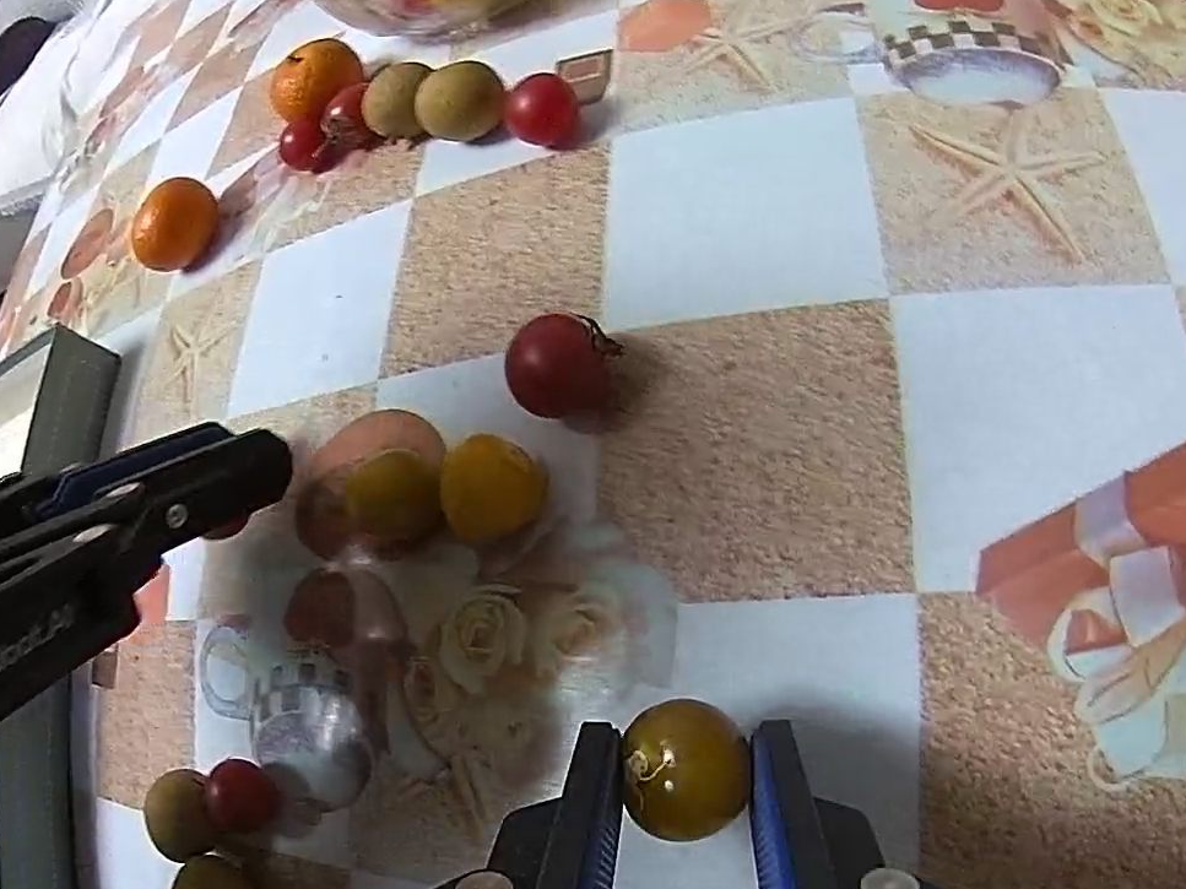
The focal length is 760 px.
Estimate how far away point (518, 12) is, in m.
0.21
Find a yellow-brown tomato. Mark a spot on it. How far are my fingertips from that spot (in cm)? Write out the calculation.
Where the fingertips would meet: at (687, 765), depth ≈ 12.9 cm
Yellow-brown tomato: at (684, 766), depth ≈ 11.1 cm
Ahead = object depth - fingertip depth = 11.1 - 12.9 = -1.8 cm
Right of the fingertips ≈ -0.1 cm
Down from the fingertips ≈ -0.5 cm
Distance = sqrt(ahead^2 + right^2 + down^2) = sqrt((-1.8)^2 + (-0.1)^2 + (-0.5)^2) = 1.9 cm
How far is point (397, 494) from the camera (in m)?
0.16
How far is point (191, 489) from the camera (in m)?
0.14
